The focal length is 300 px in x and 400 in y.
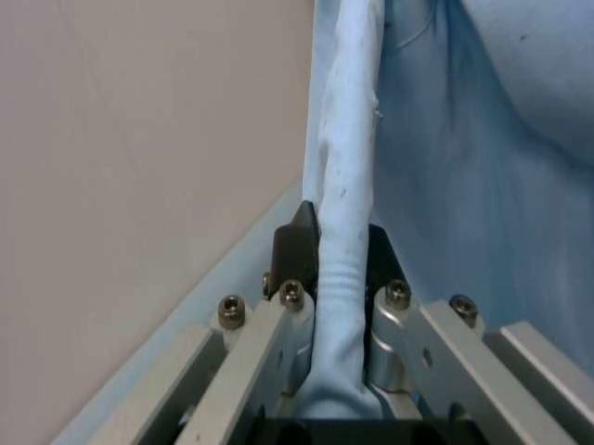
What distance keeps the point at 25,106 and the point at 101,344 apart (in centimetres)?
33.2

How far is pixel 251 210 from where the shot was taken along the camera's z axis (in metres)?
0.804

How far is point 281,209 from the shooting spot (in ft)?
2.827

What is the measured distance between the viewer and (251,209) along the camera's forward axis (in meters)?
0.807

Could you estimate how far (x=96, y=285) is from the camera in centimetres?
55.2

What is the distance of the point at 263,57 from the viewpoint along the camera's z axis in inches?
33.97

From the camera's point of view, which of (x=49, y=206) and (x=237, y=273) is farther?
(x=237, y=273)

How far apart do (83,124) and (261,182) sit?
415 millimetres

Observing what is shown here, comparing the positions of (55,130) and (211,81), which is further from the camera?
(211,81)

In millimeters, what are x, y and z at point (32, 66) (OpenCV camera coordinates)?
(-445, -201, 508)

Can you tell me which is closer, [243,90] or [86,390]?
[86,390]

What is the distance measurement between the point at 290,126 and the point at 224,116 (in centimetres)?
22.8

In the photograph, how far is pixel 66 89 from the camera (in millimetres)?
537

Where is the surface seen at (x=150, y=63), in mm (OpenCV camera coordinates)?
(-310, -260, 645)

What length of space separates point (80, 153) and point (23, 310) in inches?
8.53

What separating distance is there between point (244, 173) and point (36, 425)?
0.547 meters

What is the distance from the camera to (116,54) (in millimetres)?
600

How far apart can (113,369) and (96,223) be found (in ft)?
0.683

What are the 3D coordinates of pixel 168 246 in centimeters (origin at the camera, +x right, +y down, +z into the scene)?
(-27.2, 3.6, 64.9)

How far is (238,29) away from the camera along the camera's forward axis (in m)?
0.808

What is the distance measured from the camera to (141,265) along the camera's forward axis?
60.8 centimetres
